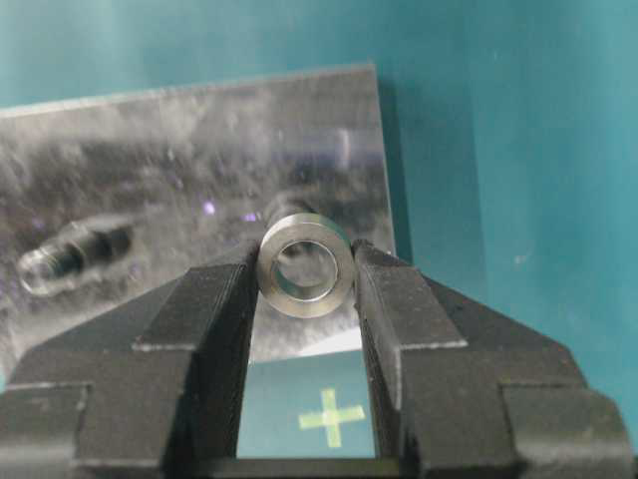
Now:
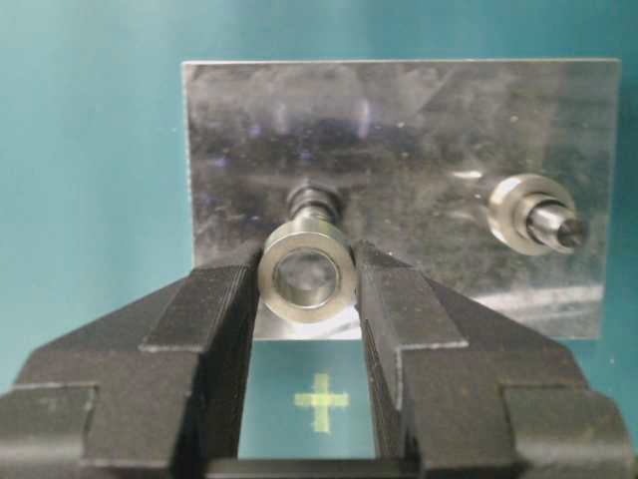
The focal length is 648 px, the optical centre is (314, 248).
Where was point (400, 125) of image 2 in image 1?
[170, 155]
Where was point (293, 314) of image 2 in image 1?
moved
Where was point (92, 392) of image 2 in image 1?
on the gripper
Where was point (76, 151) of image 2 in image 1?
out of view
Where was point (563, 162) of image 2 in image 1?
[337, 172]
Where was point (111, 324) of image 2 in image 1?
on the gripper
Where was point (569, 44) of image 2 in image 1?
[343, 56]
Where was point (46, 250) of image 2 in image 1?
out of view
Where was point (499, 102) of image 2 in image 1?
[264, 121]
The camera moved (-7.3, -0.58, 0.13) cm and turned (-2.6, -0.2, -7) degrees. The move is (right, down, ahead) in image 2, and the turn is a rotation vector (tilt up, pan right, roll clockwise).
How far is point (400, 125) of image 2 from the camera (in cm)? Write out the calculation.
Match in image 1: (170, 155)
Lens distortion: small
With the camera's turn undone = (170, 155) rotated by (2.6, 0.2, 7) degrees = (185, 108)
Parallax in x = 185 - 400 = -215 px
Pixels from centre = 185 - 314 = -129 px
Depth = (focal length * move right - pixels from centre * move ahead) / parallax = (648 * (-7.3) - (-129) * 0.13) / (-215) = (-4730.4 - (-16.77)) / (-215) = -4713.63 / (-215) = 21.9 cm
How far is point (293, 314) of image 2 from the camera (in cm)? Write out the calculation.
Match in image 1: it moved, so can't triangulate
Depth: about 15.6 cm
